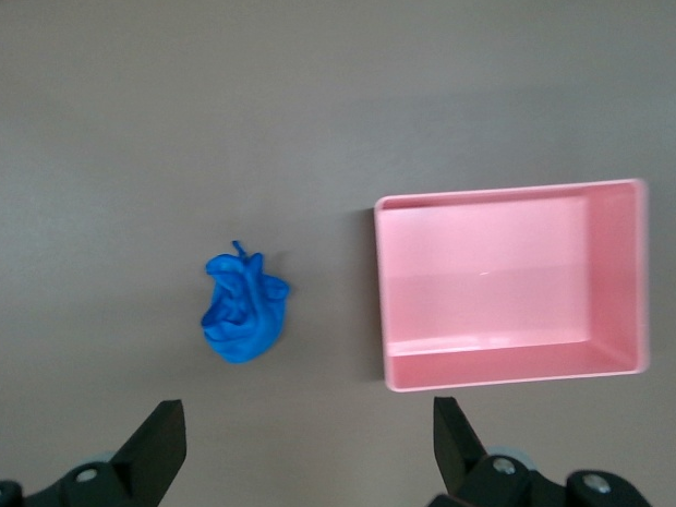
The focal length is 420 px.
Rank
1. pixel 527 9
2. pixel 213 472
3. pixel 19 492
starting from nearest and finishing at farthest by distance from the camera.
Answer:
pixel 19 492 → pixel 527 9 → pixel 213 472

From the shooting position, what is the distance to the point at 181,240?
600 millimetres

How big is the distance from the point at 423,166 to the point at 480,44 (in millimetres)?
183

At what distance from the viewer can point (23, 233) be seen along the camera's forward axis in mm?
596

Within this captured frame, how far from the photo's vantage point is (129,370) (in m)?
0.616

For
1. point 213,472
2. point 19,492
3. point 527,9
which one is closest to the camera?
point 19,492

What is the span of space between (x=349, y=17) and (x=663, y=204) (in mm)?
515

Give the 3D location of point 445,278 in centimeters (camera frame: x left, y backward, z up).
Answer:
(-15.3, -60.1, -3.6)

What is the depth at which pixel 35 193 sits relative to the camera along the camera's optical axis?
23.25 inches

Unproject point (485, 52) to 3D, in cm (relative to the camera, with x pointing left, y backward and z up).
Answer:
(-20.3, -57.6, 27.6)

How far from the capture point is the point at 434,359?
23.51 inches

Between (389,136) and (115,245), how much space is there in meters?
0.419

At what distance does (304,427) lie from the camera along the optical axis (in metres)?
0.625

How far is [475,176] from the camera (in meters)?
0.591

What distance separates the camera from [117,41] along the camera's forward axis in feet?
1.877

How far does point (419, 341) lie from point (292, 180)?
0.294 metres

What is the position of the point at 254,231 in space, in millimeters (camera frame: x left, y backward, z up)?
(118, -599, 31)

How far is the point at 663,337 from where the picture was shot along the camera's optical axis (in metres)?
0.615

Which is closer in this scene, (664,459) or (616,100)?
(616,100)

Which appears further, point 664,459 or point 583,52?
point 664,459

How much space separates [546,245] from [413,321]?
0.218 m

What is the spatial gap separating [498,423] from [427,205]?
34.2cm

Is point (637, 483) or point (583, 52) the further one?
point (637, 483)
